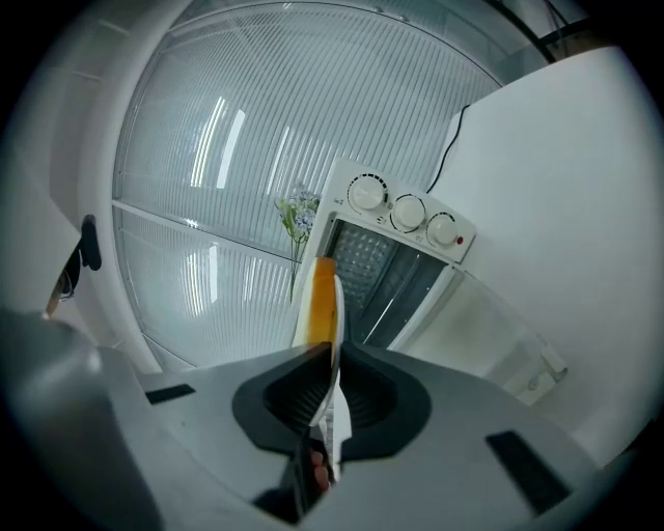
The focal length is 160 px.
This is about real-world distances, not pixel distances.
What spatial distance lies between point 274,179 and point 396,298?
0.49 m

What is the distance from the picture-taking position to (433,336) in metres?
0.26

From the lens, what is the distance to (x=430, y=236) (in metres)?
0.21

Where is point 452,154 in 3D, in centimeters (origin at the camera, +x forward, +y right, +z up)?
(31.8, 33.2, 31.0)

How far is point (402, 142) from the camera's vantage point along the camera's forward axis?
1.303 ft

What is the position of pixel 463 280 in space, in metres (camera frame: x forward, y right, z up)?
(0.229, 0.228, -0.027)

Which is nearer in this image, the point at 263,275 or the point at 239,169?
the point at 239,169

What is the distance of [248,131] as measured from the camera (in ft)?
1.25

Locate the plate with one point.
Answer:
[339, 308]

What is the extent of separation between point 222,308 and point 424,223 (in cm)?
82.4

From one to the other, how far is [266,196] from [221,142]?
0.890 ft

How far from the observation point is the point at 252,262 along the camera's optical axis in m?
0.55

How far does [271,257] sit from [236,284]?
0.714ft

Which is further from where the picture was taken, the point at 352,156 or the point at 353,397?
the point at 352,156

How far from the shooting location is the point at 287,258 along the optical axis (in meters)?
0.53

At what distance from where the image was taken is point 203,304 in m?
0.63

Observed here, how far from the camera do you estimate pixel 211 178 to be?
0.43 metres

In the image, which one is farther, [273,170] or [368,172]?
[273,170]
